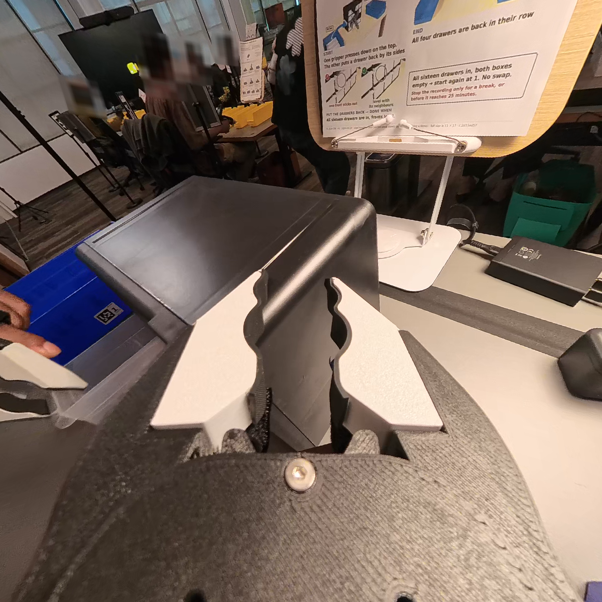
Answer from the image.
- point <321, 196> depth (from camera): 21 cm.
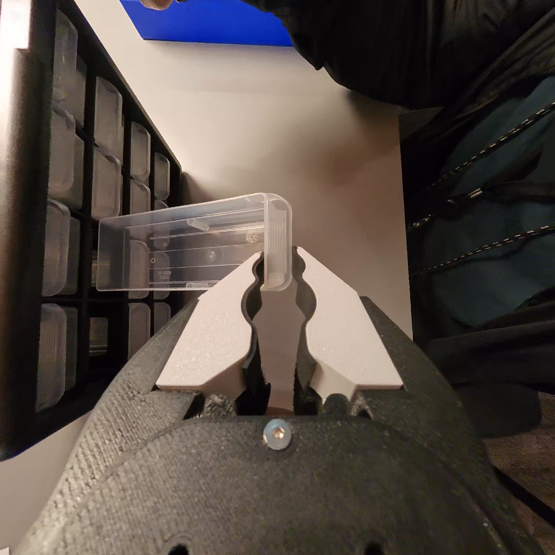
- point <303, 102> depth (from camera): 35 cm.
